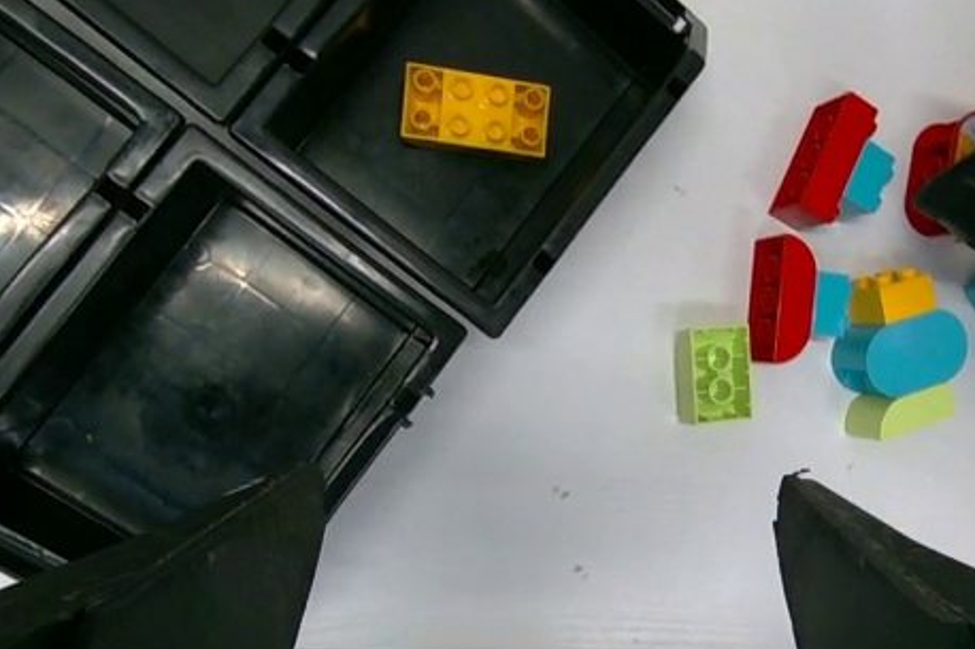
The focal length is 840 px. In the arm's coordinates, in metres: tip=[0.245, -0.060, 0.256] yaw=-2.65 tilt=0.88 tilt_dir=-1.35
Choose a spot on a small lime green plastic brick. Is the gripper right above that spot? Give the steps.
Small lime green plastic brick: at (714, 381)
Going straight down, the gripper lands at: (401, 408)
Offset right in the picture ≈ 0.147 m
Offset up in the picture ≈ 0.013 m
Picture right, in the arm's axes = (cos(yaw), sin(yaw)) = (cos(-2.65), sin(-2.65)) = (-0.882, -0.472)
Picture up, in the arm's axes = (-sin(yaw), cos(yaw)) = (0.472, -0.882)
Move = offset right × picture right + offset up × picture up = 0.147 × (-0.882, -0.472) + 0.013 × (0.472, -0.882) = (-0.124, -0.081) m
Target = tip + move = (0.245, -0.060) + (-0.124, -0.081) = (0.121, -0.141) m
Length of the move = √((-0.124)² + (-0.081)²) = 0.148 m
Lined up (within 0.02 m)? 0.148 ≥ 0.02, so no
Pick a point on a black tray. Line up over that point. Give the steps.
Black tray: at (222, 350)
Going straight down, the gripper lands at: (401, 408)
Offset right in the picture ≈ -0.077 m
Offset up in the picture ≈ 0.026 m
Picture right, in the arm's axes = (cos(yaw), sin(yaw)) = (cos(-2.65), sin(-2.65)) = (-0.882, -0.472)
Picture up, in the arm's axes = (-sin(yaw), cos(yaw)) = (0.472, -0.882)
Move = offset right × picture right + offset up × picture up = -0.077 × (-0.882, -0.472) + 0.026 × (0.472, -0.882) = (0.080, 0.013) m
Target = tip + move = (0.245, -0.060) + (0.080, 0.013) = (0.325, -0.047) m
Length of the move = √(0.080² + 0.013²) = 0.081 m
Already lined up (within 0.02 m)? 0.081 ≥ 0.02, so no
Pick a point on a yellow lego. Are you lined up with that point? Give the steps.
Yellow lego: at (454, 109)
Going straight down, the gripper lands at: (401, 408)
Offset right in the picture ≈ 0.019 m
Offset up in the picture ≈ 0.131 m
Picture right, in the arm's axes = (cos(yaw), sin(yaw)) = (cos(-2.65), sin(-2.65)) = (-0.882, -0.472)
Picture up, in the arm's axes = (-sin(yaw), cos(yaw)) = (0.472, -0.882)
Move = offset right × picture right + offset up × picture up = 0.019 × (-0.882, -0.472) + 0.131 × (0.472, -0.882) = (0.045, -0.125) m
Target = tip + move = (0.245, -0.060) + (0.045, -0.125) = (0.290, -0.185) m
Length of the move = √(0.045² + (-0.125)²) = 0.133 m
Lined up (within 0.02 m)? 0.133 ≥ 0.02, so no
